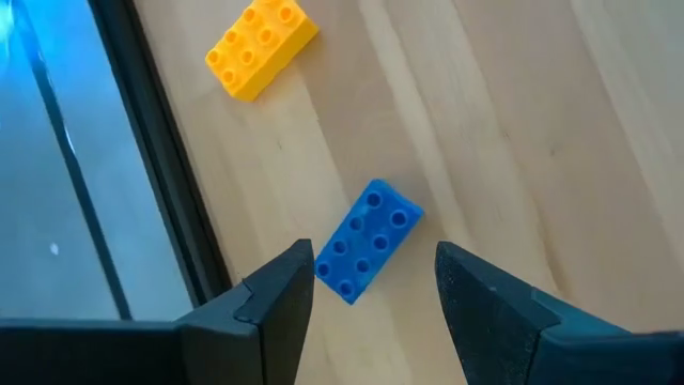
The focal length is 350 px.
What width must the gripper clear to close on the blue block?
about 3.1 cm

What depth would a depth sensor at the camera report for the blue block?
about 18.5 cm

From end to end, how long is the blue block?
about 6.4 cm

